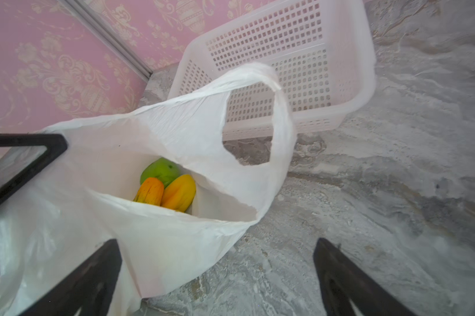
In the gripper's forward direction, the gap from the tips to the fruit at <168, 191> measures 19.3 cm.
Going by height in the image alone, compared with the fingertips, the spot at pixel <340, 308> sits lower.
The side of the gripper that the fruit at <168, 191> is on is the left.
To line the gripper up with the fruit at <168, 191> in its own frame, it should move 7.4 cm left and 13.4 cm down.
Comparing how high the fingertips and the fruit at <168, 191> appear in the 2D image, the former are lower.
